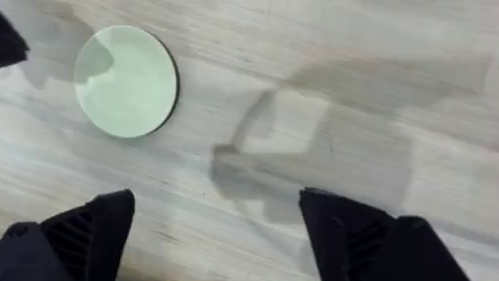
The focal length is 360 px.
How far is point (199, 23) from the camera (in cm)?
36.1
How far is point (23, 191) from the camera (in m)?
0.448
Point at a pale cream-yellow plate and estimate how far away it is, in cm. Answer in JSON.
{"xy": [128, 79], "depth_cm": 38.5}
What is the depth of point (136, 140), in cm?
40.3
